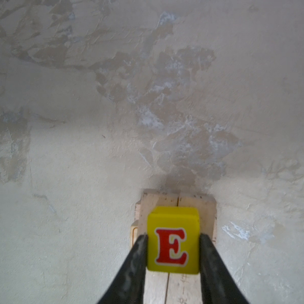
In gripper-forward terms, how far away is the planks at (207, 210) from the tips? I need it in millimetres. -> 20 mm
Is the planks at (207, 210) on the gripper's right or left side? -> Right
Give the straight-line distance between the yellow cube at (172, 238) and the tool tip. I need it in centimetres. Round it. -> 1 cm
